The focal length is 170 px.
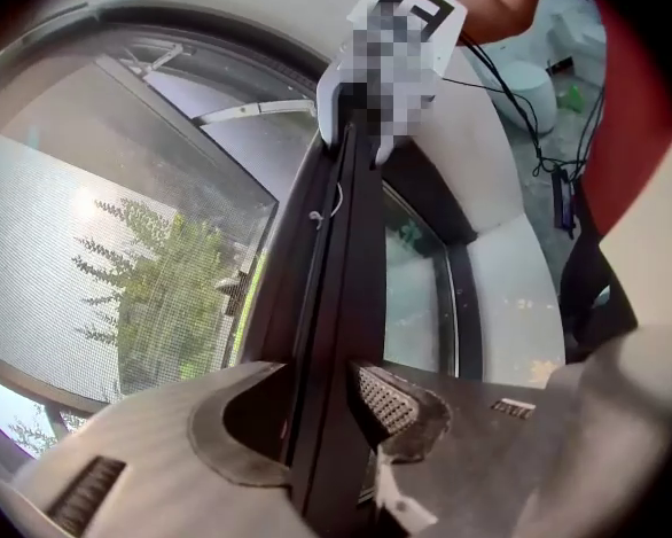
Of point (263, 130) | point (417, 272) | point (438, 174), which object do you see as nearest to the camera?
point (263, 130)

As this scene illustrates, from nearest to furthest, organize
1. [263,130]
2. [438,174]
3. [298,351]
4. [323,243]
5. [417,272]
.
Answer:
1. [298,351]
2. [323,243]
3. [263,130]
4. [438,174]
5. [417,272]

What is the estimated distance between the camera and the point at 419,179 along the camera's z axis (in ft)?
1.553

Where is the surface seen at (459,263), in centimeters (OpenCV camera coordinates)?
(54.5, -2.7, 68.4)

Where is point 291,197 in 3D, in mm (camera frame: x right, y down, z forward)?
(-34, -56, 128)

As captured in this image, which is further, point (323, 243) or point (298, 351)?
point (323, 243)

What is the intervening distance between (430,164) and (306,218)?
0.498 meters

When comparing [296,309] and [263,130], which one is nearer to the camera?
[296,309]

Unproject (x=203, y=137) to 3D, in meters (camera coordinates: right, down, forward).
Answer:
(-0.341, -0.355, 0.316)

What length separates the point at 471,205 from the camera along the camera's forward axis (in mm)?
532

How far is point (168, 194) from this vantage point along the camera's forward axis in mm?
286

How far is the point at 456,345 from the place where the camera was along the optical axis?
1.846ft

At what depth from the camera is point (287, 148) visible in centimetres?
44.4

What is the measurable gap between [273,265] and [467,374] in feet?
2.412

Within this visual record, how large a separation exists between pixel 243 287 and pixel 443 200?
2.233 feet

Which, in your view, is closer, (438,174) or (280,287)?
(280,287)

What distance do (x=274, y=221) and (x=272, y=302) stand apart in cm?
47.5

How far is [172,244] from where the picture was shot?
29.4 cm

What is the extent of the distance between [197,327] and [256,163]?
0.498 meters

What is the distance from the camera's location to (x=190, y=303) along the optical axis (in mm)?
317

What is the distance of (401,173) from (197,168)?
580mm

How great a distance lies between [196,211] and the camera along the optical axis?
1.157 feet

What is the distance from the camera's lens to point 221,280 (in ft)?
1.261
